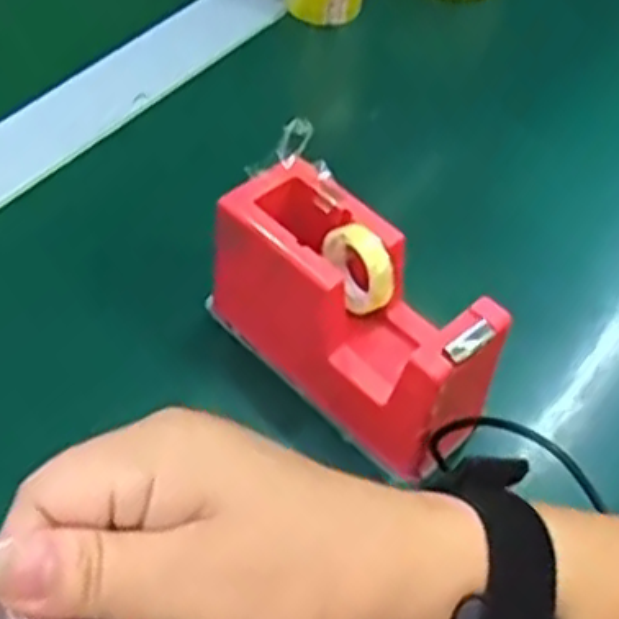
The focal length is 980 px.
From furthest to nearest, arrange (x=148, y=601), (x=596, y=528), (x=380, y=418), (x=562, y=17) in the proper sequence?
1. (x=562, y=17)
2. (x=380, y=418)
3. (x=596, y=528)
4. (x=148, y=601)

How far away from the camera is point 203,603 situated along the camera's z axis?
23.4 centimetres

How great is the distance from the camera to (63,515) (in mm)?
240

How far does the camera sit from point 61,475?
24.1 centimetres

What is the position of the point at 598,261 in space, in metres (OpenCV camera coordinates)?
(0.445, -0.074, 1.517)

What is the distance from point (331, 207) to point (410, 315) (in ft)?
0.199

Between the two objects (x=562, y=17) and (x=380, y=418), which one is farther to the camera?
(x=562, y=17)

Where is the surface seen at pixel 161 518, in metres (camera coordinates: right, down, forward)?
(-0.036, 0.051, 0.240)

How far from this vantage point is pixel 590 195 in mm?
1450

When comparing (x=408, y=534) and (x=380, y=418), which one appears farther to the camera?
(x=380, y=418)

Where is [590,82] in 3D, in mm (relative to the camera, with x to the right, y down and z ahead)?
(389, -315, 1361)

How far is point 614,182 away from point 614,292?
192mm

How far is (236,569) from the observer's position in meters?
0.235

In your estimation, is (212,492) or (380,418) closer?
(212,492)

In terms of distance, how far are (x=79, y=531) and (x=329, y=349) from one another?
0.650 ft

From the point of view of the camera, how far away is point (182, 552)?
0.770ft

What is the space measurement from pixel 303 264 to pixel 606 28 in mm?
1020

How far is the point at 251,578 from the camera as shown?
0.772ft

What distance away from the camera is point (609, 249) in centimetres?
146.8

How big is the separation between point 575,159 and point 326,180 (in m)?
1.057

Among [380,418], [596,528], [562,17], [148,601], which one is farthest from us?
[562,17]

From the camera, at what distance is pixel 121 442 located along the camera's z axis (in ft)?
0.796

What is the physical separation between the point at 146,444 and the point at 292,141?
216mm
